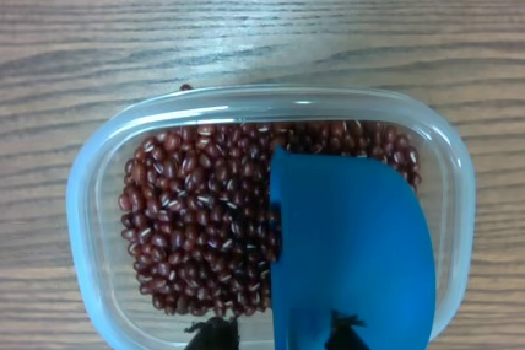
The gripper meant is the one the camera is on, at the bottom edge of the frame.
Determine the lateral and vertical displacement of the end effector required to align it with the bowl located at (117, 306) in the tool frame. 7.2 centimeters to the left / 4.2 centimeters down
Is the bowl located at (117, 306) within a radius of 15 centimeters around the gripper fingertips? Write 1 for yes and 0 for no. 1
